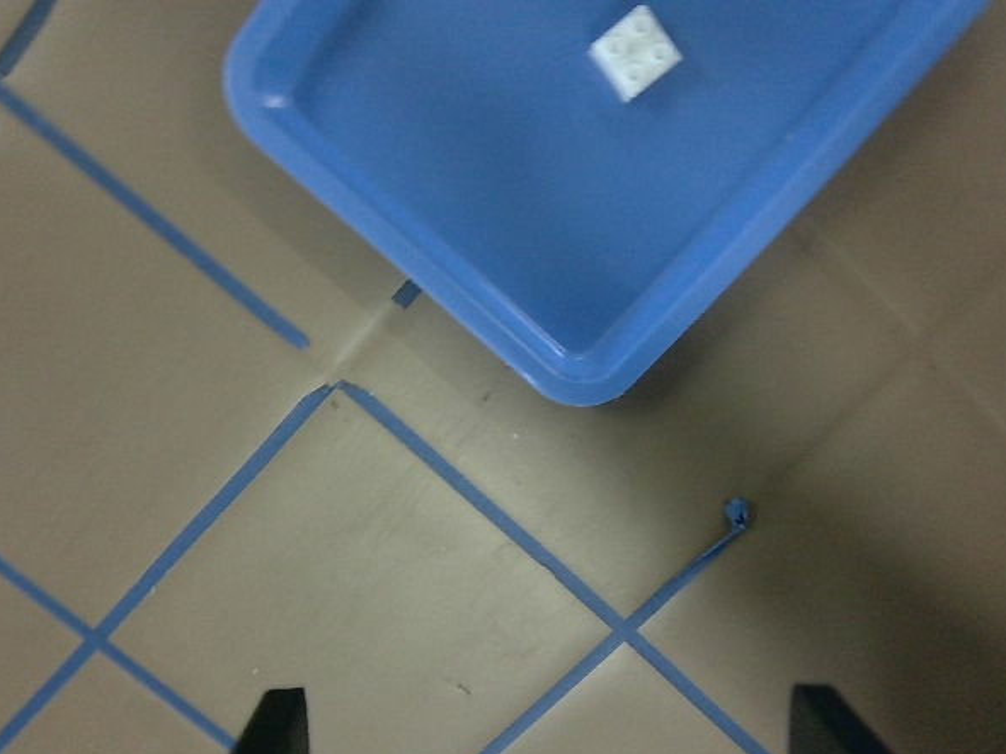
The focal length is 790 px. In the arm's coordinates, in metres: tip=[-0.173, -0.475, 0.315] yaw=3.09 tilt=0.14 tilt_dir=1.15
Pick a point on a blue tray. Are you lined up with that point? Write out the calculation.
Blue tray: pixel (572, 220)
Where the gripper would land: (538, 382)
Gap right in the image ≈ 0.018 m
Gap up in the image ≈ 0.094 m
Image right, in the arm's axes = (cos(yaw), sin(yaw)) = (cos(3.09), sin(3.09)) = (-0.999, 0.052)
Image up, in the arm's axes = (-sin(yaw), cos(yaw)) = (-0.052, -0.999)
Move = gap right × image right + gap up × image up = 0.018 × (-0.999, 0.052) + 0.094 × (-0.052, -0.999) = (-0.023, -0.093) m
Goal = tip + move = (-0.173, -0.475) + (-0.023, -0.093) = (-0.196, -0.568) m
Length of the move = √((-0.023)² + (-0.093)²) = 0.096 m
Lined up (within 0.02 m)? 0.096 ≥ 0.02, so no
